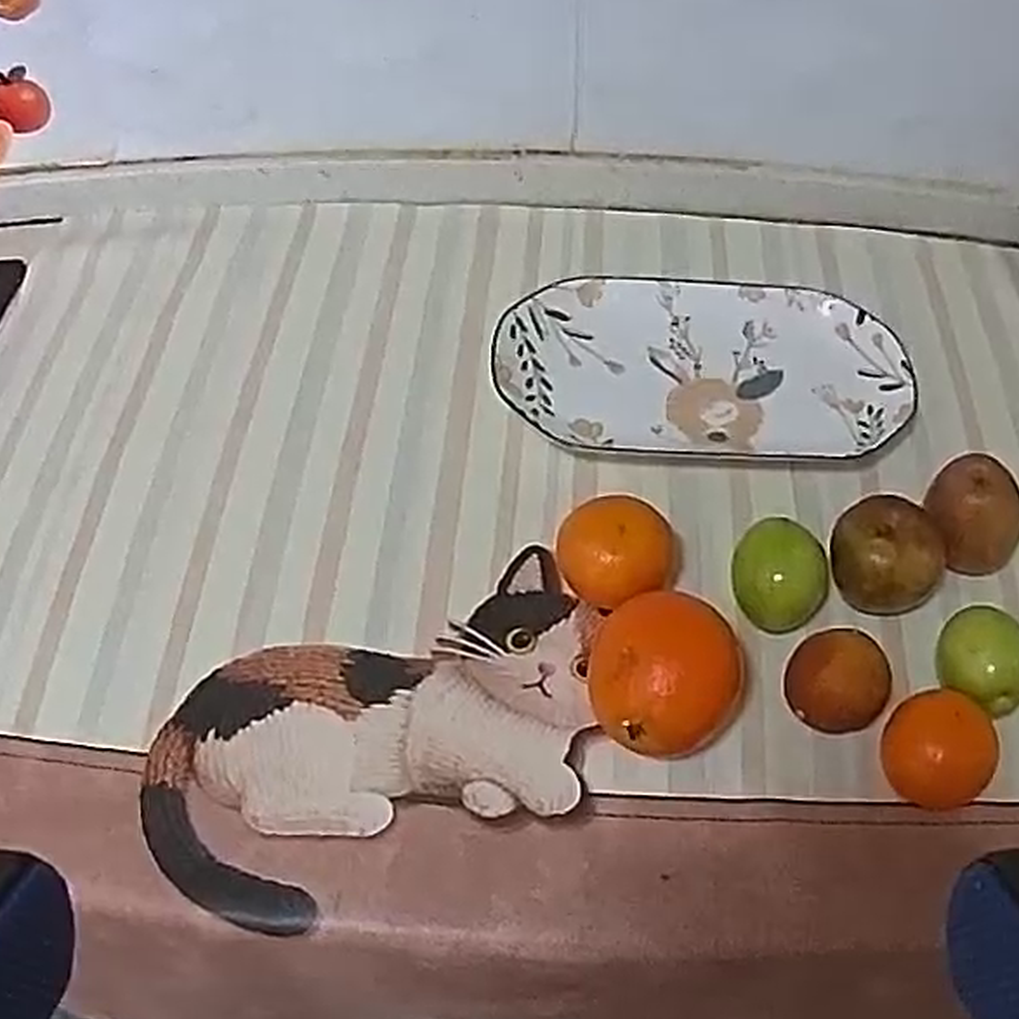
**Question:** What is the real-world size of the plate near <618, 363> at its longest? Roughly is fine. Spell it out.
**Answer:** two hundred seventy-eight millimetres

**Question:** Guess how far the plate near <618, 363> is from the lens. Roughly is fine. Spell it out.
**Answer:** six hundred ninety-two millimetres

